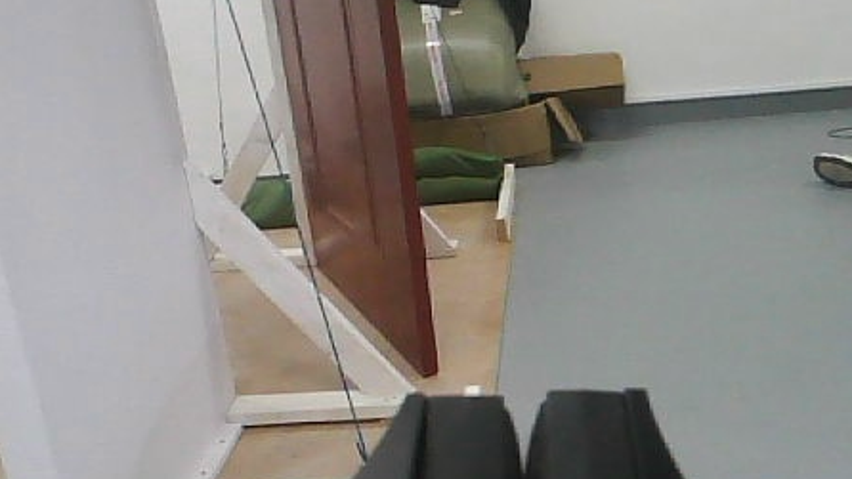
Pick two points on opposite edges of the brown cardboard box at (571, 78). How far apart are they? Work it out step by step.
True span ≈ 22.2 cm
Edges: (570, 56), (573, 110)
Span in the image = sqrt((573 - 570)^2 + (110 - 56)^2) = 54 px
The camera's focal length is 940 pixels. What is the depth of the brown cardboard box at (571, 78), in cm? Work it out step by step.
Depth = focal length * true span / span in the image = 940 * 22.2 / 54 = 386.4 cm
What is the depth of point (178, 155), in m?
1.774
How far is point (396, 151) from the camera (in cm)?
204.1
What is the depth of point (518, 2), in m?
3.901
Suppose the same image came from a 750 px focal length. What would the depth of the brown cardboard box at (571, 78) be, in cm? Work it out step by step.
Depth = focal length * true span / span in the image = 750 * 22.2 / 54 = 308.3 cm
